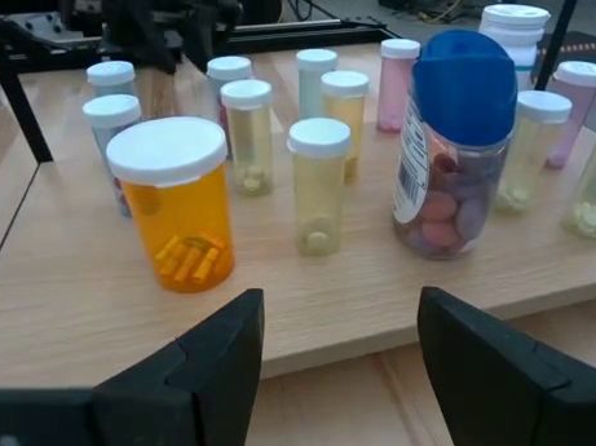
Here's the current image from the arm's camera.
Determine the axial distance between the fingertips and the orange bottle. (Unit: cm) Answer: 6.1 centimetres from the fingertips.
Which way to the orange bottle from the tool tip, left or right? Answer: Left, I think.
Where does the orange bottle lie vertically with respect to the gripper's line of approach, according to the wrist camera? (Unit: cm) Answer: Around 0.9 centimetres up, I think.
